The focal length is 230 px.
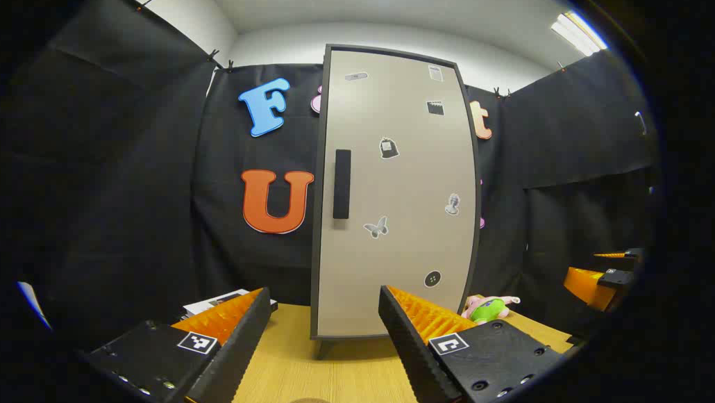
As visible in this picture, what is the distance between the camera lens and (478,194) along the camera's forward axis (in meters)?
0.465

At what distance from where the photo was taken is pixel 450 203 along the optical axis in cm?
45.7

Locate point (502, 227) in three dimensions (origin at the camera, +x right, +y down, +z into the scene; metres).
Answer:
(0.777, 0.163, 0.999)

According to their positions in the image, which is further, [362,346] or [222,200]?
[222,200]

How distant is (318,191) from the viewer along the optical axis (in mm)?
422

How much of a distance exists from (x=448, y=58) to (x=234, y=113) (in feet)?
4.407

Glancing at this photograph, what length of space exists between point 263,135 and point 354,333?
3.036ft

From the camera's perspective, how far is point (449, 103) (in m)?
0.467

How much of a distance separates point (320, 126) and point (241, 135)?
0.655 meters

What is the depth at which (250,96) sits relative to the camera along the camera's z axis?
2.950 ft

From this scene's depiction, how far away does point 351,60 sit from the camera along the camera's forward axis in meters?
0.448

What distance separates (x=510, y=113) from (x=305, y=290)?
4.876 ft

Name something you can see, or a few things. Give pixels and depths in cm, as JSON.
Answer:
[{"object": "tall beige cabinet", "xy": [396, 198], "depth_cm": 44.3}, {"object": "black handle", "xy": [343, 183], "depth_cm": 42.1}]

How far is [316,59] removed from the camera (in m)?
1.089

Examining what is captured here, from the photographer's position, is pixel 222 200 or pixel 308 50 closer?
pixel 222 200

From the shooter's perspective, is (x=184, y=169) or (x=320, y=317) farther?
(x=184, y=169)

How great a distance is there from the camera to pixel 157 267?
54.9 centimetres

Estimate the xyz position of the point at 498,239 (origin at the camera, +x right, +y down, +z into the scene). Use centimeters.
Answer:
(75.5, 23.3, 100.2)
